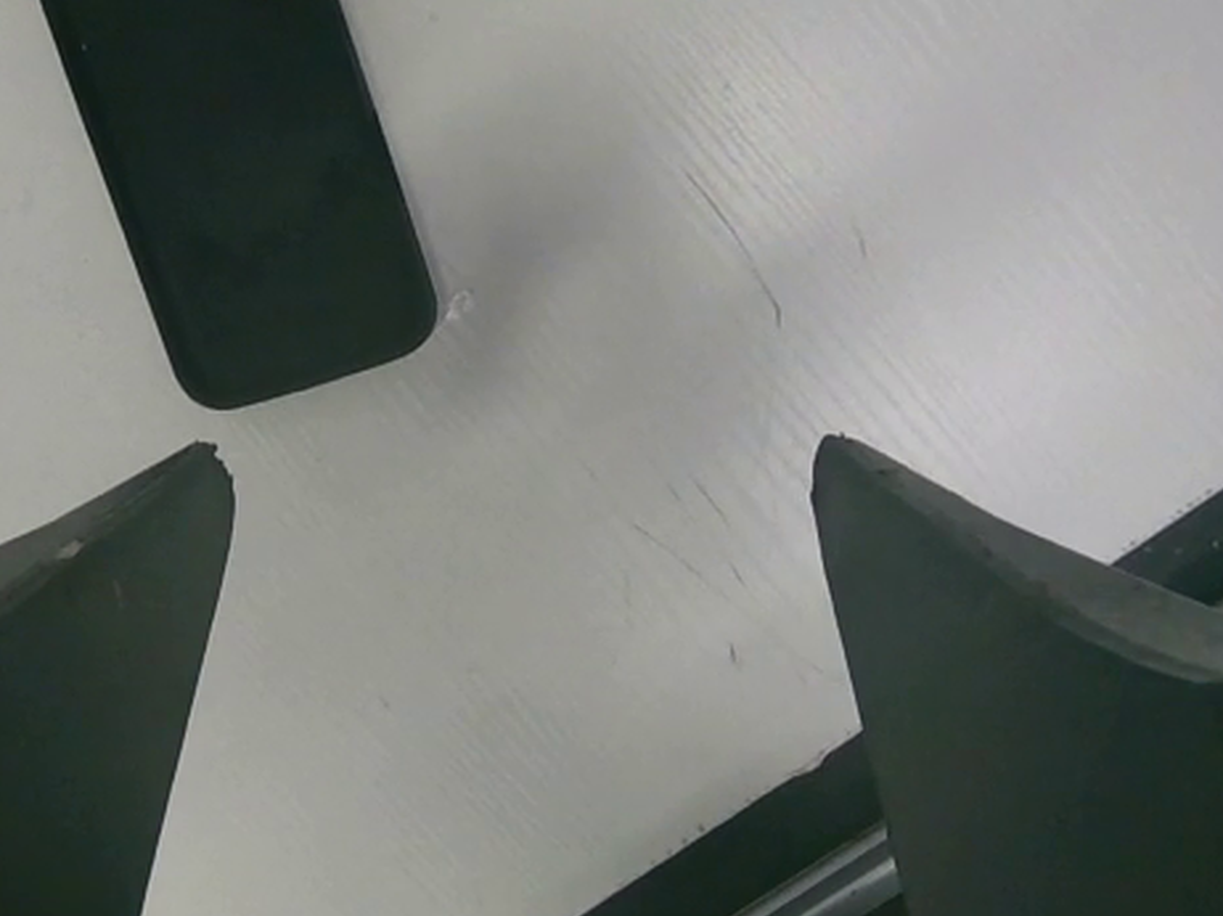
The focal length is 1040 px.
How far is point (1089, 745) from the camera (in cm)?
7.5
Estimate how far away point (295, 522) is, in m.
0.30
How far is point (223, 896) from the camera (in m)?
0.32
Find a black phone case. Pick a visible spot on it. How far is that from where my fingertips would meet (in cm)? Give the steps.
Where the fingertips would meet: at (519, 461), depth ~ 14.9 cm
Black phone case: at (218, 86), depth ~ 27.7 cm
Forward = object depth - fingertip depth = 27.7 - 14.9 = 12.8 cm
Right of the fingertips ~ -8.2 cm
Down from the fingertips ~ -8.6 cm
Straight-line distance = sqrt(forward**2 + right**2 + down**2) = sqrt(12.8**2 + (-8.2)**2 + (-8.6)**2) = 17.5 cm
